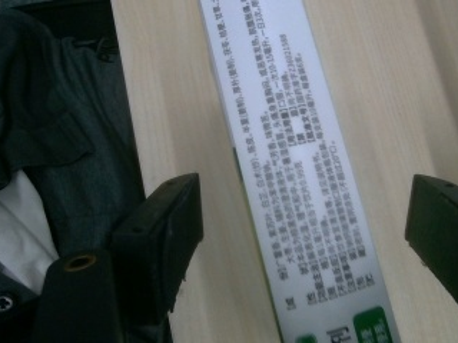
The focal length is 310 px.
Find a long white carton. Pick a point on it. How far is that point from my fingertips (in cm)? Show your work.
Where the fingertips would meet: pixel (300, 189), depth ≈ 11.2 cm
Long white carton: pixel (295, 172), depth ≈ 7.5 cm
Forward = object depth − fingertip depth = 7.5 − 11.2 = -3.7 cm
Right of the fingertips ≈ -0.4 cm
Down from the fingertips ≈ -0.6 cm
Distance = √(forward² + right² + down²) = √((-3.7)² + (-0.4)² + (-0.6)²) = 3.8 cm
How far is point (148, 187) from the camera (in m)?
0.162
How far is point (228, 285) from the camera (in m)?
0.160
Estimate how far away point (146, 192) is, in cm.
16.1
